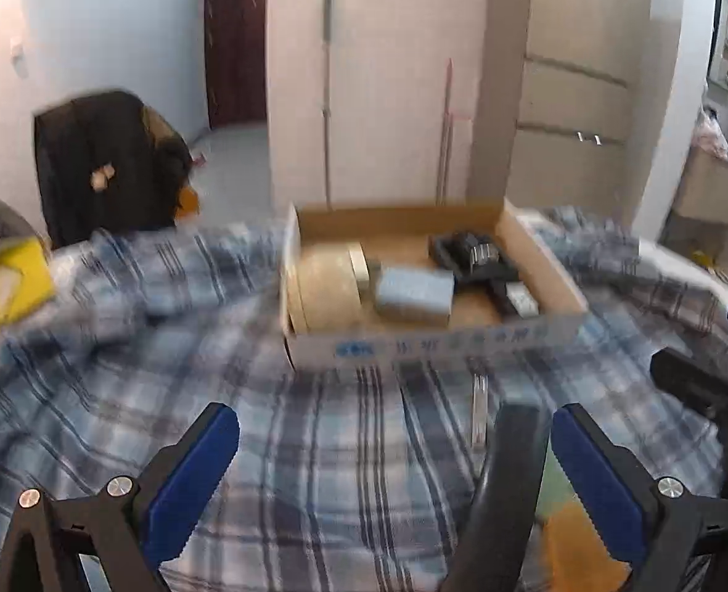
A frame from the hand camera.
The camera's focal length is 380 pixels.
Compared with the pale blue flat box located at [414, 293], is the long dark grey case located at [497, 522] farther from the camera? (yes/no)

no

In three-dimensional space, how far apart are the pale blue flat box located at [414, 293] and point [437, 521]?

7.2 inches

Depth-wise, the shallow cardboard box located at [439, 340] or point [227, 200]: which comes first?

the shallow cardboard box located at [439, 340]

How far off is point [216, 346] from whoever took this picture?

11.4 inches

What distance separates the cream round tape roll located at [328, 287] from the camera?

9.8 inches

